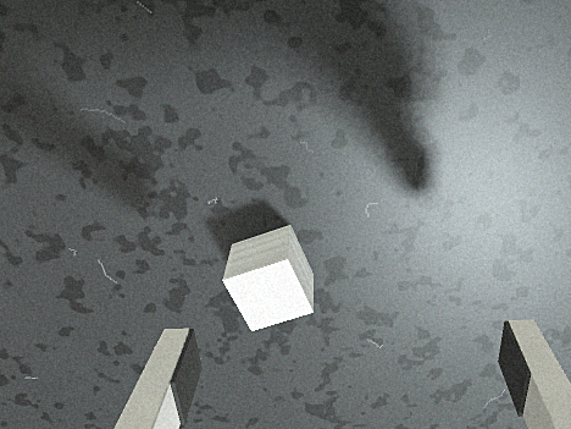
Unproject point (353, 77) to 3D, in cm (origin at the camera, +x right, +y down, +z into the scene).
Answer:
(2.1, -4.2, 16.5)

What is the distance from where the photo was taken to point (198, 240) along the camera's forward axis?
0.638 ft

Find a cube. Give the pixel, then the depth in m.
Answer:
(270,279), 0.173 m

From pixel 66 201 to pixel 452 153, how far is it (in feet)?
0.427

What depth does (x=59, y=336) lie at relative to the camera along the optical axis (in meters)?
0.218

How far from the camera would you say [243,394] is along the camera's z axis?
0.230 metres

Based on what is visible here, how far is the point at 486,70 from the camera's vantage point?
0.161m

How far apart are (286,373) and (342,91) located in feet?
0.394

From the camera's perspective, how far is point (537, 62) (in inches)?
6.26

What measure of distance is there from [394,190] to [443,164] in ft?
0.060

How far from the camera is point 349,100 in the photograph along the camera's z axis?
16.8 centimetres

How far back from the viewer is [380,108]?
16.8 centimetres

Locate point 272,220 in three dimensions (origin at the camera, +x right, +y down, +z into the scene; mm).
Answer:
(-4, 2, 189)

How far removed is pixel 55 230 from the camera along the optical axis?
0.195m
